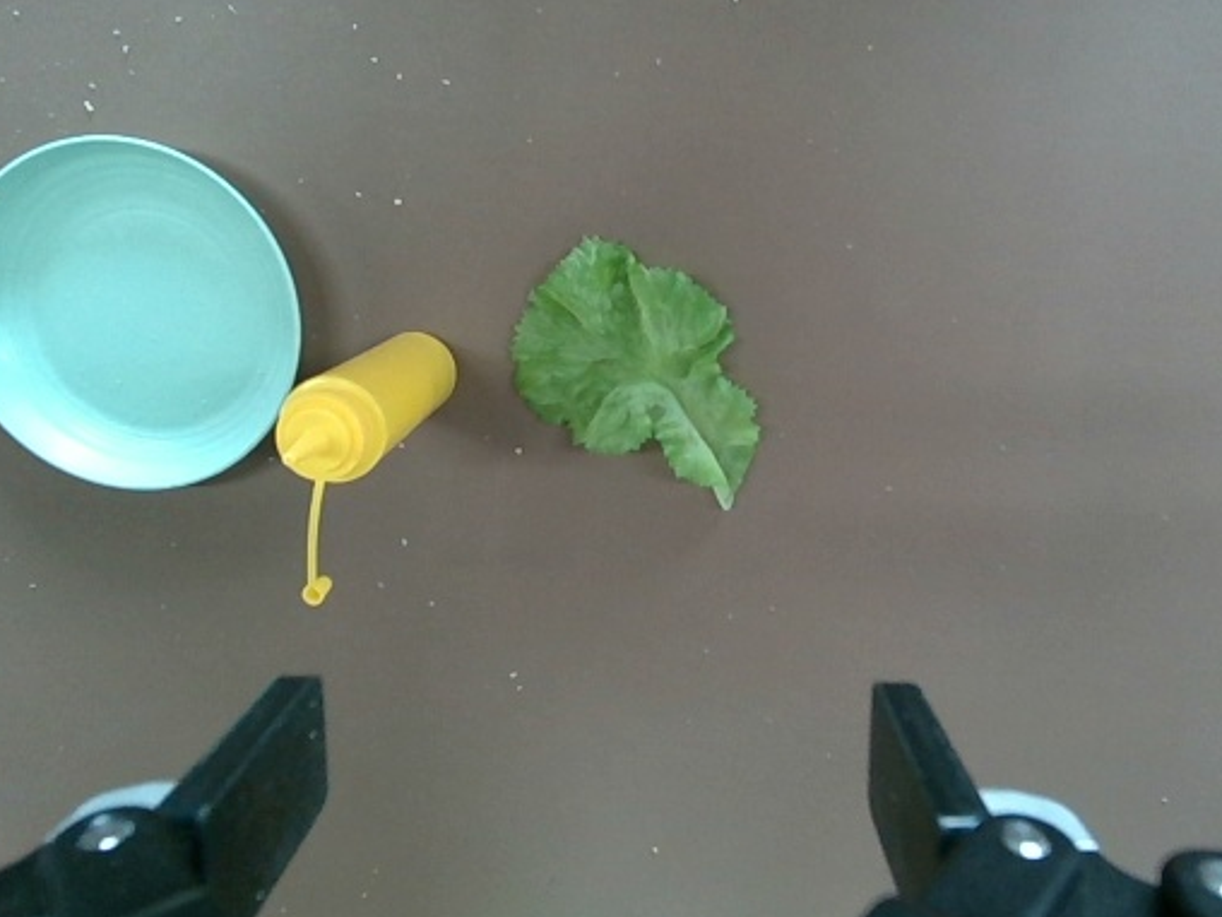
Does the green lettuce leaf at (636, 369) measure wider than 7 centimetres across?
yep
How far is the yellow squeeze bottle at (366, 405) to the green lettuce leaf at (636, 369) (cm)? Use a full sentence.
The yellow squeeze bottle at (366, 405) and the green lettuce leaf at (636, 369) are 17.0 centimetres apart.
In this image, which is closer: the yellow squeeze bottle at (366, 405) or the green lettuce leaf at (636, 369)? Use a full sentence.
Looking at the yellow squeeze bottle at (366, 405) and the green lettuce leaf at (636, 369), the camera sits closer to the yellow squeeze bottle.
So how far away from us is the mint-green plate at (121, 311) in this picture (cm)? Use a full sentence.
The mint-green plate at (121, 311) lies at roughly 53.3 centimetres from the camera.
